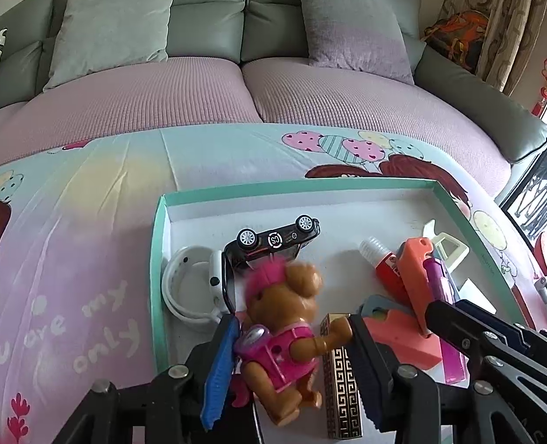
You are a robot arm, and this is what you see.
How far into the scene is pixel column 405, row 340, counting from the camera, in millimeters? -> roughly 148 mm
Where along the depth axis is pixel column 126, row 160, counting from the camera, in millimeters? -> roughly 279 mm
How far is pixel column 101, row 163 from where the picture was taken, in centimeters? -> roughly 27.4 cm
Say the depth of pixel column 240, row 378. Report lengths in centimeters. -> roughly 10.1 cm
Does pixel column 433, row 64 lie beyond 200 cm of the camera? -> no
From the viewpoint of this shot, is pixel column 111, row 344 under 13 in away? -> yes
